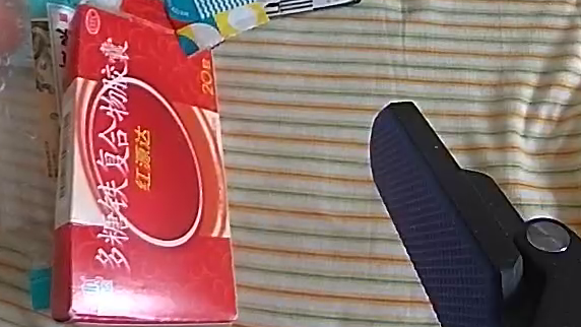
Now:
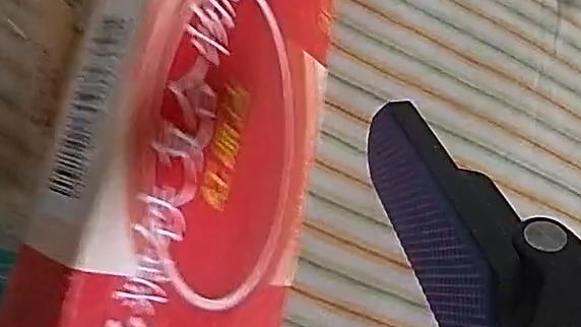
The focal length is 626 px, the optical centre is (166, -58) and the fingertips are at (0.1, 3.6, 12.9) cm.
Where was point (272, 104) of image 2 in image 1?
[172, 135]
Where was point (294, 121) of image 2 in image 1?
[194, 143]
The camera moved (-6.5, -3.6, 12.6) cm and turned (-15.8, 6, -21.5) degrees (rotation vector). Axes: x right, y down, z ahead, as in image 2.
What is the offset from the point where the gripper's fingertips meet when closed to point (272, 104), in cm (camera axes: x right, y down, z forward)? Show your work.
Match in image 1: (172, 135)
Lens distortion: small
Corrected for the turn = (172, 135) rotated by (15.8, -6, 21.5) degrees = (71, -62)
Disparity in x = 71 - 272 = -201 px
Pixels from centre = 71 - 166 = -95 px
Depth = (focal length × move right - pixels from centre × move ahead) / disparity = (626 × (-6.5) - (-95) × 12.6) / (-201) = (-4069 - (-1197)) / (-201) = -2872 / (-201) = 14.3 cm
Right of the camera = (x - centre x) × depth / focal length = (272 - 166) × 14.3 / 626 = 2.4 cm
Down from the camera = (y - centre y) × depth / focal length = (104 - (-58)) × 14.3 / 626 = 3.7 cm
Offset = (right, down, depth) - fingertips = (2.4, 3.7, 14.3) - (0.1, 3.6, 12.9) = (2.3, 0.1, 1.4) cm
If I closed now, would that point be between the fingertips? maybe
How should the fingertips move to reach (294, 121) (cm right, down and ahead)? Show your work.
Match in image 1: (194, 143)
Lens distortion: small
Corrected for the turn = (194, 143) rotated by (15.8, -6, 21.5) degrees = (89, -47)
Disparity in x = 89 - 294 = -205 px
Pixels from centre = 89 - 166 = -77 px
Depth = (focal length × move right - pixels from centre × move ahead) / disparity = (626 × (-6.5) - (-77) × 12.6) / (-205) = (-4069 - (-970.2)) / (-205) = -3098.8 / (-205) = 15.1 cm
Right of the camera ≈ 3.2 cm
Down from the camera ≈ 4.5 cm
Offset = (right, down, depth) - fingertips = (3.2, 4.5, 15.1) - (0.1, 3.6, 12.9) = (3.1, 0.9, 2.2) cm
If I closed now, would that point be between the fingertips? no
